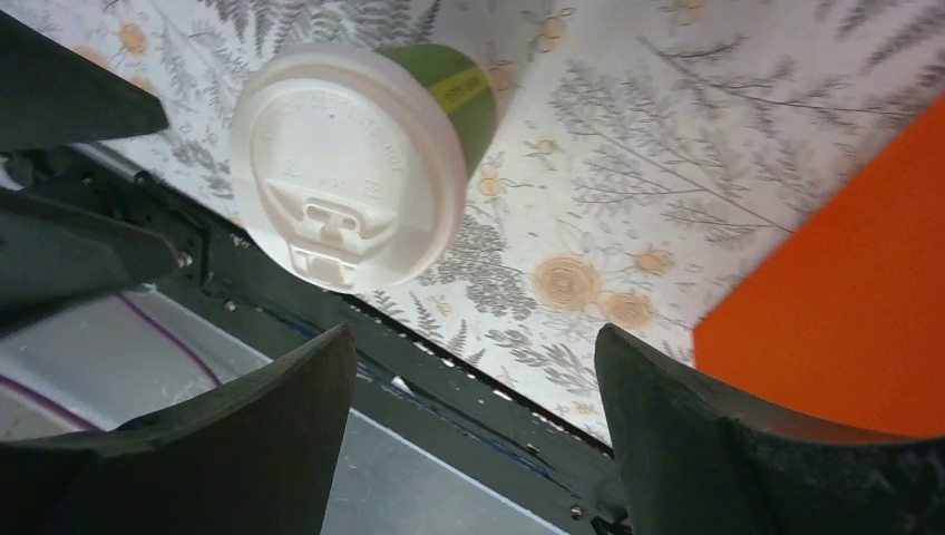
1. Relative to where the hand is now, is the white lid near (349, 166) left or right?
left
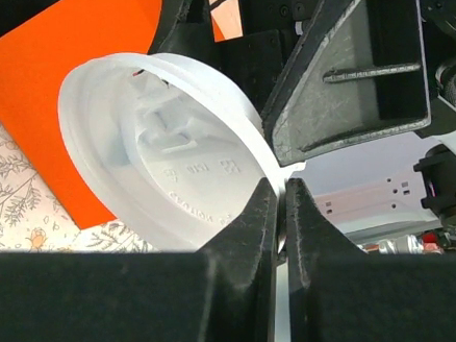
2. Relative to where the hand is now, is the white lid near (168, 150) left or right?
left
